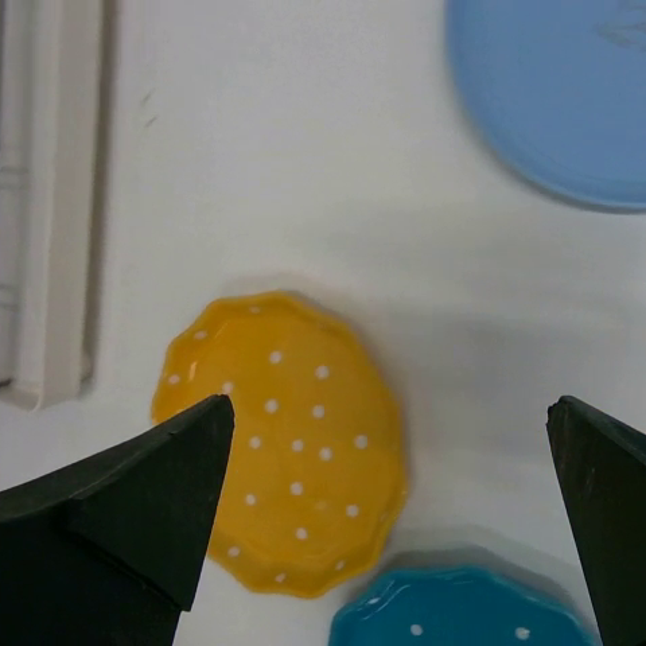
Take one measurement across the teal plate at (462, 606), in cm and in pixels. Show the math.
True size ≈ 12.5 cm
Edges: (346, 606), (561, 606)
Size in pixels = 561 − 346 = 215 px
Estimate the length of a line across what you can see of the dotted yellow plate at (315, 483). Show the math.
True size ≈ 18.8 cm
Edges: (227, 299), (345, 579)
Size in pixels = √((345 − 227)² + (579 − 299)²) = 304 px
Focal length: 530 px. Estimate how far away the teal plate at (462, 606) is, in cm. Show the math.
Distance = focal length × true size ÷ size in pixels = 530 × 12.5 ÷ 215 = 30.8 cm
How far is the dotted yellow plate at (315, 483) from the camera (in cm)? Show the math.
Distance = focal length × true size ÷ size in pixels = 530 × 18.8 ÷ 304 = 32.8 cm
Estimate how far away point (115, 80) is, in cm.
39.7
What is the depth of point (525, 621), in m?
0.282
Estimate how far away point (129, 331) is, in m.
0.405
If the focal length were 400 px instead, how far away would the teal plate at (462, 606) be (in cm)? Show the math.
Distance = focal length × true size ÷ size in pixels = 400 × 12.5 ÷ 215 = 23.3 cm
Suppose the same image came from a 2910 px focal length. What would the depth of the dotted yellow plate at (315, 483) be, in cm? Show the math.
Distance = focal length × true size ÷ size in pixels = 2910 × 18.8 ÷ 304 = 180.0 cm
